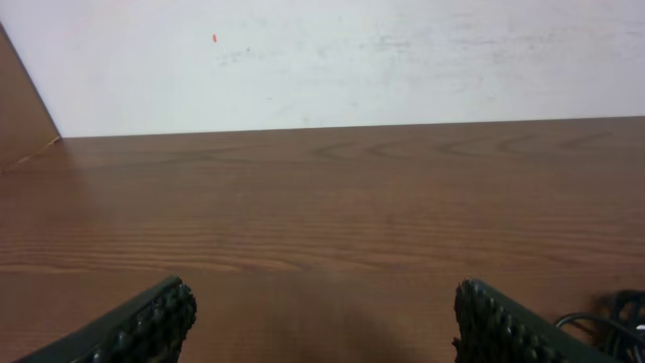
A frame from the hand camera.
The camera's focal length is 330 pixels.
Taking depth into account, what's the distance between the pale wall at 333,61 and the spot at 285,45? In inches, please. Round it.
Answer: 3 inches
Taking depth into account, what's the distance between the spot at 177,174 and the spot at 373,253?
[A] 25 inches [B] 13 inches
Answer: B
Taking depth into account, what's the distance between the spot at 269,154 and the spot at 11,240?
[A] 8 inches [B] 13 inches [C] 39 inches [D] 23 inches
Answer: B
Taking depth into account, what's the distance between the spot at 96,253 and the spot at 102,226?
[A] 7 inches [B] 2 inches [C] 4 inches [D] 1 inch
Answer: B
